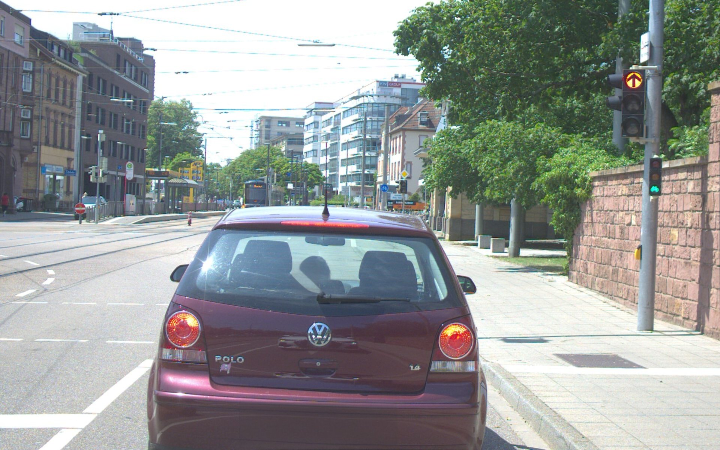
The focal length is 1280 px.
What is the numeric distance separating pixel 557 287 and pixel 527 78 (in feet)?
28.3

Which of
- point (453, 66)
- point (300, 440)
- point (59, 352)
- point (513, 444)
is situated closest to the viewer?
point (300, 440)

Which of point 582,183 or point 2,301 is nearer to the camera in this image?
point 2,301

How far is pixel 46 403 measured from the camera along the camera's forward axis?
363 inches

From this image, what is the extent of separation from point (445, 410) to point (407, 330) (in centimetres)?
40

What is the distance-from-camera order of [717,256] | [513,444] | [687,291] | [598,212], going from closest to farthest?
[513,444] → [717,256] → [687,291] → [598,212]

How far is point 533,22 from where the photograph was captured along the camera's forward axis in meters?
26.6

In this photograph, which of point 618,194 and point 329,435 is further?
point 618,194

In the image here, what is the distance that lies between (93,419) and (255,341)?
3.15m

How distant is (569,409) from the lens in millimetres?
9230

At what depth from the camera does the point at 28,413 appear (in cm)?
875

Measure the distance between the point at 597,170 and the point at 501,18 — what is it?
494 cm

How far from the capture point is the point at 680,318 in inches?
661

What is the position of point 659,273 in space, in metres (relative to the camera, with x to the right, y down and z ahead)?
(3.63, 0.63, 15.44)

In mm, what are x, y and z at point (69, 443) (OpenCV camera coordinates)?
(-1719, 1325, 7678)

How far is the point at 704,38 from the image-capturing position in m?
22.3

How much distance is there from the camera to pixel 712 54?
22.4 metres

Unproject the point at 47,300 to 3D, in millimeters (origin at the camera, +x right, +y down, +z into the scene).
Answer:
(-4336, 1111, 17952)

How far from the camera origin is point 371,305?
6767 mm

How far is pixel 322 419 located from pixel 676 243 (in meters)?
12.4

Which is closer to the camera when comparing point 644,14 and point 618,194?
point 618,194

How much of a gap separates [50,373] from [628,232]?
38.5ft

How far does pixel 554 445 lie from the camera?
838 cm
